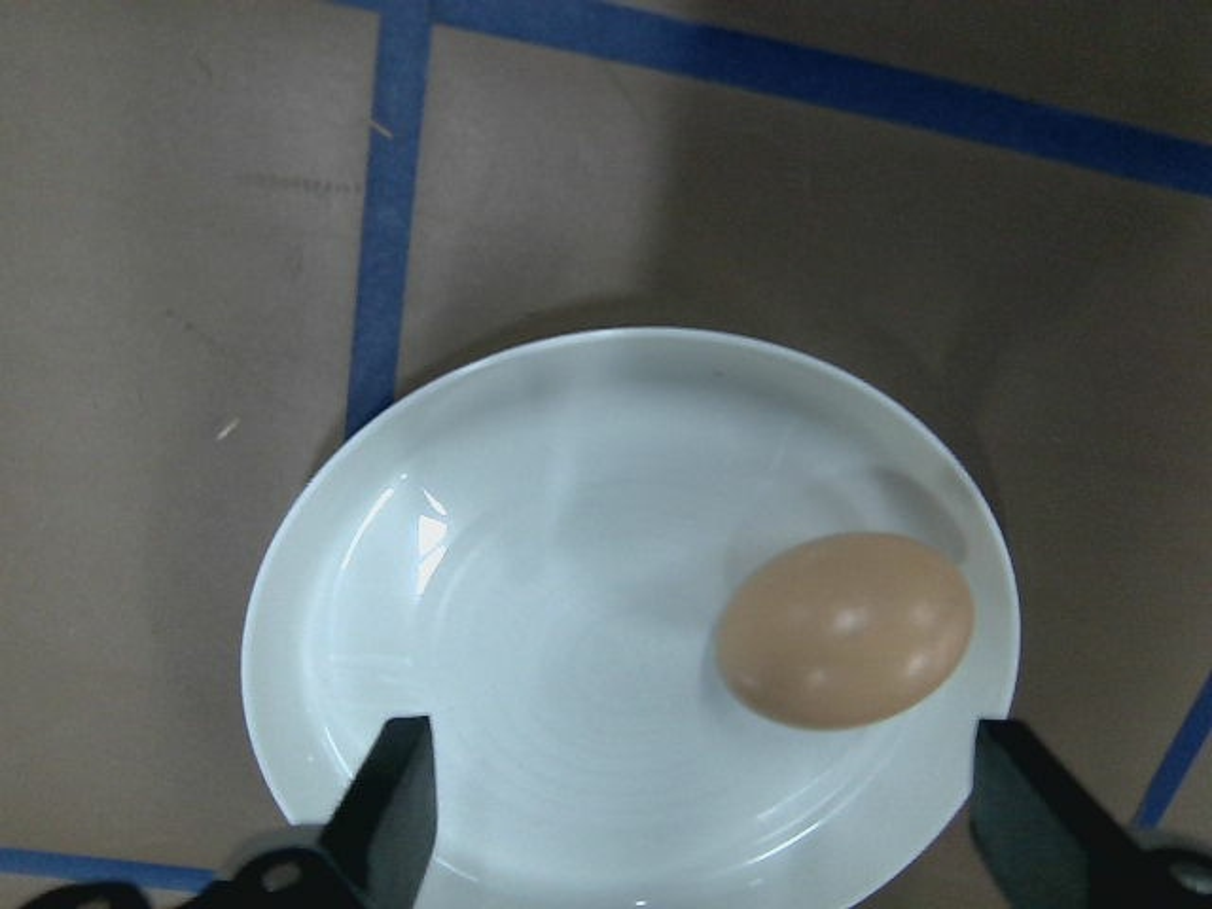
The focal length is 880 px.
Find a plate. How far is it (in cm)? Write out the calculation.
Location: (516, 559)
Endpoints: (247, 618), (1017, 618)
Size in pixels = 1017 − 247 = 770 px
Physical size ≈ 18.0 cm
Depth = focal length × physical size / size in pixels = 880 × 18.0 / 770 = 20.6 cm
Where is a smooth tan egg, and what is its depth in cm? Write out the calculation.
Location: (853, 623)
Endpoints: (815, 542), (874, 720)
Size in pixels = √((874 − 815)² + (720 − 542)²) = 188 px
Physical size ≈ 4.5 cm
Depth = focal length × physical size / size in pixels = 880 × 4.5 / 188 = 21.1 cm
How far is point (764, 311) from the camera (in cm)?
19.5
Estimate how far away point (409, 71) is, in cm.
17.1
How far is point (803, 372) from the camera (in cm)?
18.7
